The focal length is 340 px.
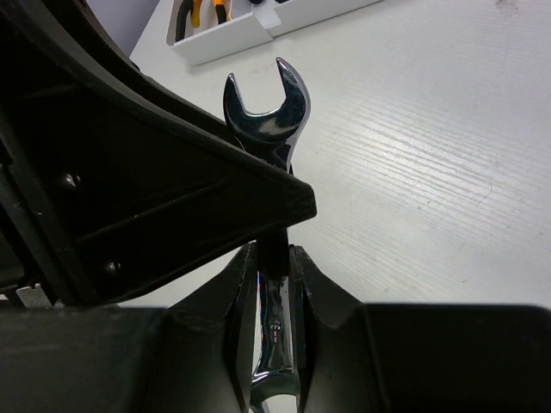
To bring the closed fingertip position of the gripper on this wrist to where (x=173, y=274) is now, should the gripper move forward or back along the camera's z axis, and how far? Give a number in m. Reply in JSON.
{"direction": "back", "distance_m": 0.036}

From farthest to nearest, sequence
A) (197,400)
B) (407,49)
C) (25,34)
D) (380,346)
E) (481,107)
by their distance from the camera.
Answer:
(407,49)
(481,107)
(25,34)
(197,400)
(380,346)

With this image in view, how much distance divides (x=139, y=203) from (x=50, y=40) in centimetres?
4.7

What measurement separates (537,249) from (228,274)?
0.706ft

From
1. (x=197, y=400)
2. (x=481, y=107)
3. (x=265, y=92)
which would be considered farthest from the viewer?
(x=265, y=92)

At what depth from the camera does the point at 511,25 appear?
0.26 metres

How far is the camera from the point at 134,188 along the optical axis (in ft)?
0.34

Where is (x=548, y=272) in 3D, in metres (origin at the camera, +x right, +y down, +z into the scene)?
(0.173, 0.042, 0.210)

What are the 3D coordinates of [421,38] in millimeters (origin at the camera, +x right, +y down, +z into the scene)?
(129, -145, 291)

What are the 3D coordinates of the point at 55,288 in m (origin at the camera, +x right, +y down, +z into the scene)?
(-0.063, 0.024, 0.097)

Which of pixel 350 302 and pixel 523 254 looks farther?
pixel 523 254

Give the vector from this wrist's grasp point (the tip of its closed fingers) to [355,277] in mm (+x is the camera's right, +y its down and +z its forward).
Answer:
(67, 37, 121)

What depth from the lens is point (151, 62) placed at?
497 mm

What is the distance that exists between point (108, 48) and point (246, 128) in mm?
55

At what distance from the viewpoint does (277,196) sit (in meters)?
0.12

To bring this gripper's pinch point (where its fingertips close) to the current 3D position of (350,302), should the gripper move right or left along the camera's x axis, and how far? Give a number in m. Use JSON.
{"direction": "right", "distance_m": 0.019}

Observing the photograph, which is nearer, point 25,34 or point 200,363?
point 200,363

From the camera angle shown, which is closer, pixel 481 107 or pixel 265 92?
pixel 481 107

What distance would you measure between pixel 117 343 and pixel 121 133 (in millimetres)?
78

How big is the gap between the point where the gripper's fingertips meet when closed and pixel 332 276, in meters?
0.15

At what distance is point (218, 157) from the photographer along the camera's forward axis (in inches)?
4.27

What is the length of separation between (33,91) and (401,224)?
24.4 cm

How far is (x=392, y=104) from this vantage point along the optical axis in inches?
11.42

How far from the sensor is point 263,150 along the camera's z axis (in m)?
0.13

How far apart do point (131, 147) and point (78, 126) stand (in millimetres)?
14

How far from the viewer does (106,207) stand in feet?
0.33

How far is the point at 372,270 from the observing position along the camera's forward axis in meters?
0.27
